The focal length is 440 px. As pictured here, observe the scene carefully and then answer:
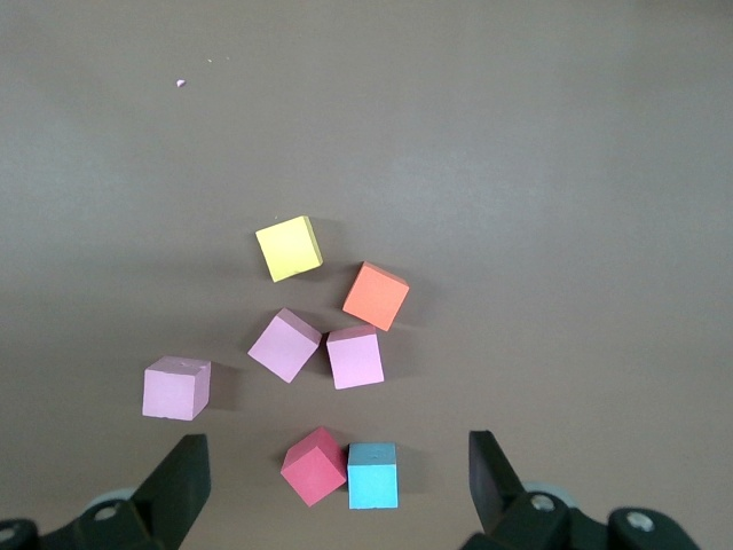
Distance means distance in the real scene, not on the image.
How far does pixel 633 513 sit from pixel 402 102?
0.526 metres

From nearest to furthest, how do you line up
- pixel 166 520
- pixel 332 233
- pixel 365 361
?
pixel 166 520, pixel 365 361, pixel 332 233

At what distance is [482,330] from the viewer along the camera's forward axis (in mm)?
584

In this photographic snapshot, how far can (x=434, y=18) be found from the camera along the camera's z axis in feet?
1.762

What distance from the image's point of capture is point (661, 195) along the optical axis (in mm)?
563

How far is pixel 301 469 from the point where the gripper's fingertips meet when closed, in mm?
432

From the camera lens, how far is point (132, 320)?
0.581 m

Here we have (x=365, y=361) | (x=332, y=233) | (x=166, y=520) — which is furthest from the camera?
(x=332, y=233)

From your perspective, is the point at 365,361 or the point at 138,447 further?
the point at 138,447

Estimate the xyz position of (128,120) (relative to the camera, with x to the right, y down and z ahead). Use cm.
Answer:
(-30.2, -19.6, 55.2)

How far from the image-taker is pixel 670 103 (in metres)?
0.549

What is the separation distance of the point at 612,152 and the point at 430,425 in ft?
1.396

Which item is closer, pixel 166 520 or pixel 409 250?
pixel 166 520

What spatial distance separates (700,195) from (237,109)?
0.598 m

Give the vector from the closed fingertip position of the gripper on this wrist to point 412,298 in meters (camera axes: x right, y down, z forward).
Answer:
(0.068, -0.032, 0.417)

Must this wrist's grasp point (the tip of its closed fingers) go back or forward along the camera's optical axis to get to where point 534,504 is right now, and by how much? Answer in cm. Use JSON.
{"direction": "back", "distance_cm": 6.0}

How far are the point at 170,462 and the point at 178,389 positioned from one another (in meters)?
0.448

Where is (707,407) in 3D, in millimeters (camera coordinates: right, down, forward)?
(459, 177, 596)

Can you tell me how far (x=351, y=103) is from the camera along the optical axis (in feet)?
1.804

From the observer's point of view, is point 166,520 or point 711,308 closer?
point 166,520

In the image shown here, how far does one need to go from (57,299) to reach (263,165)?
12.76 inches

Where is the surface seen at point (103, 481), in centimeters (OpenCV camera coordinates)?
(-36.7, 28.4, 60.7)

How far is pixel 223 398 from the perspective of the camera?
0.596 m

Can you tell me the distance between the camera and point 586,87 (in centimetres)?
54.7

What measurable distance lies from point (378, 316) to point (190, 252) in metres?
0.259

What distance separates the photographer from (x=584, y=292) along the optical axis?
578 mm

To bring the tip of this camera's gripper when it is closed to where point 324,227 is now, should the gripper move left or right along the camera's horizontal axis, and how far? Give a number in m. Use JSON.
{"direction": "left", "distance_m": 0.046}
